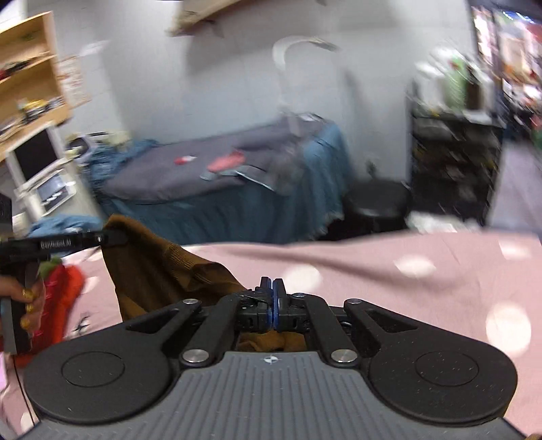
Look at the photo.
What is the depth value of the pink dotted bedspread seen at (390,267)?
14.4 inches
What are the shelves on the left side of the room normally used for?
Storing or displaying things
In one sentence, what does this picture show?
A black gripper is over a pink dotted surface with a brown cloth on it, in a room with shelves and a draped table.
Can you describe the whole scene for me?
A pair of black gripper jaws reaches over a pink surface with pale dots, where a brown piece of cloth is bunched up and partly lifted. Another dark gripper device comes in from the left edge, near something red. Behind is a blurry room with a table draped in blue-grey cloth, shelves on the left and a dark rack of items on the right.
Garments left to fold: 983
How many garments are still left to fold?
There are 983 garments left to fold.
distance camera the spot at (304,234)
41.0 inches
